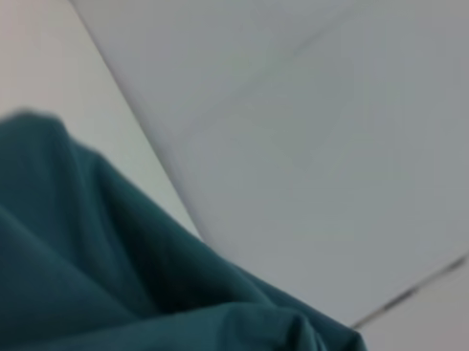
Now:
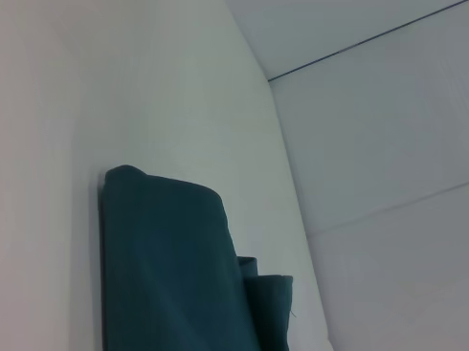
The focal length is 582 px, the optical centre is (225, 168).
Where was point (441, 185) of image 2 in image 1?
[279, 45]
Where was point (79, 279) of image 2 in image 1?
out of view
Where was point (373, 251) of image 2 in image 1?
[230, 144]
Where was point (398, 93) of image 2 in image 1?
out of view
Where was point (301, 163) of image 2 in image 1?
[126, 68]
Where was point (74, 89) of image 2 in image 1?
out of view
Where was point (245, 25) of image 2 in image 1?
out of view
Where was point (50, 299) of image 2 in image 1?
out of view
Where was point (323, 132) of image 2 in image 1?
[140, 24]
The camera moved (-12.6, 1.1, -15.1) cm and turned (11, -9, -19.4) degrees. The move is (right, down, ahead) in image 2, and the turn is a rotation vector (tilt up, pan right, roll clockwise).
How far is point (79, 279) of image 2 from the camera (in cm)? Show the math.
Match in image 1: out of view, so can't triangulate
Depth by eye ≈ 31.0 cm
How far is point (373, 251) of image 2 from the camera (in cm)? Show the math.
Match in image 1: (230, 144)
Lens distortion: small
With the camera's turn undone = (230, 144) rotated by (-11, 9, 19.4) degrees = (310, 274)
Shift in x = 310 - 373 = -63 px
Pixels from centre = 310 - 225 = 85 px
Depth = (focal length * move right - pixels from centre * move ahead) / shift = (582 * (-12.6) - 85 * (-15.1)) / (-63) = (-7333.2 - (-1283.5)) / (-63) = -6049.7 / (-63) = 96.0 cm
